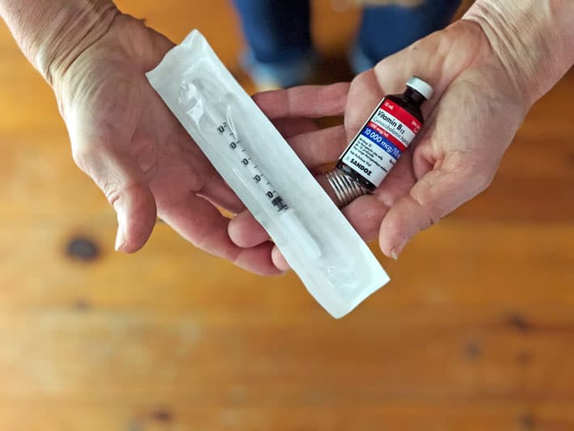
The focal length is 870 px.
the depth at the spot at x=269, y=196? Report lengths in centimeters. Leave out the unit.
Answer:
40.1
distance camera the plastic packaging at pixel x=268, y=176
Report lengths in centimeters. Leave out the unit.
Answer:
40.5
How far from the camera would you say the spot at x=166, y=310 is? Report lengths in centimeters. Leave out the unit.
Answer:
49.2
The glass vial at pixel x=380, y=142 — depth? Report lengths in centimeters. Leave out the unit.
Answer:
38.2
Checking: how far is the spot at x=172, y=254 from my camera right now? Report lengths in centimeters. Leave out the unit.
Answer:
50.3
